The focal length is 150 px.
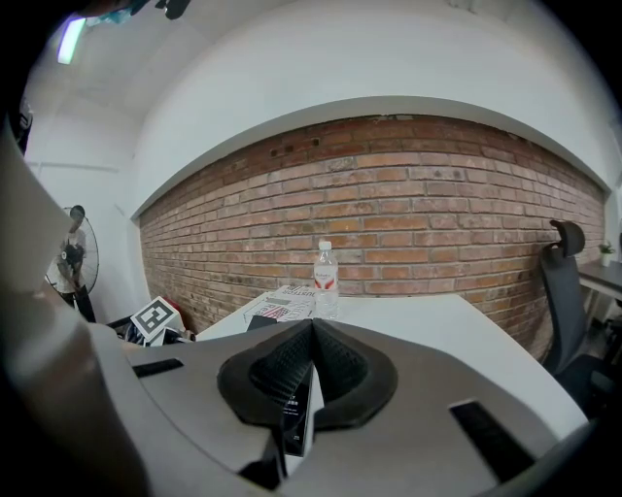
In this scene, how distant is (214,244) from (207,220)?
151 millimetres

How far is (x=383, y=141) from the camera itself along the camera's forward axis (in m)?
0.45

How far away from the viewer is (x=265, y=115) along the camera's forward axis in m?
0.43

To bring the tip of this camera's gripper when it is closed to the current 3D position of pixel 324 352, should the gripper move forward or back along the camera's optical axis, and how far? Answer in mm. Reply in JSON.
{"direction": "back", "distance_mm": 20}

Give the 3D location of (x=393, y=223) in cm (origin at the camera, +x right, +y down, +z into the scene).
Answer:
(28.6, -8.3, 47.8)

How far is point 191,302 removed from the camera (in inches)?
36.56

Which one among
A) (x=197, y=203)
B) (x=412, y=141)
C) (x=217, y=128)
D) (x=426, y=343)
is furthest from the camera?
(x=197, y=203)

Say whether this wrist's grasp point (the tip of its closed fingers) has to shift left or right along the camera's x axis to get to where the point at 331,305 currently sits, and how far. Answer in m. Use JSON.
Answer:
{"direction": "right", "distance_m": 0.061}

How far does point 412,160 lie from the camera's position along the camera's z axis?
0.43 m

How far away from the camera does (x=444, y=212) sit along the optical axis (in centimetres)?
41.4

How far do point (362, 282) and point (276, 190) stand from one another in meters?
0.52

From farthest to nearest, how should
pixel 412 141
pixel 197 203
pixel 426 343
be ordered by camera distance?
pixel 197 203, pixel 412 141, pixel 426 343

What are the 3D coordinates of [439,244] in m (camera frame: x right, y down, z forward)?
(0.458, -0.011, 0.430)

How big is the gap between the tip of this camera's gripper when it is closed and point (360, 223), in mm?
466

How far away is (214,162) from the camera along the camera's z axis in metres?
0.71

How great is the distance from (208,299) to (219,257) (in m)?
0.35

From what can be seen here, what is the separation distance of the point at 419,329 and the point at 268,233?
640 millimetres

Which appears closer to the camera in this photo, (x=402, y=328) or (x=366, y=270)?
(x=402, y=328)

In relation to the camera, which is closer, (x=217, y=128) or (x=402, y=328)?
(x=402, y=328)

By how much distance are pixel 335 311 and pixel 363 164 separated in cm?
51.0

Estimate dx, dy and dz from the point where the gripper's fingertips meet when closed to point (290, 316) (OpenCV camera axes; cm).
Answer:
(-5.2, 13.5, 26.4)

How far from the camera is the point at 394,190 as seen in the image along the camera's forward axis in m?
0.46

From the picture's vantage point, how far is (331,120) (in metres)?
0.49

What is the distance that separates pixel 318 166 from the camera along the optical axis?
537 mm

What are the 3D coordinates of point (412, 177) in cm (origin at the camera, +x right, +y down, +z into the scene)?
(36.0, -25.1, 43.7)

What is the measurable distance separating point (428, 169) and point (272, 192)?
2.051 ft

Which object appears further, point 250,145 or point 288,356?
point 250,145
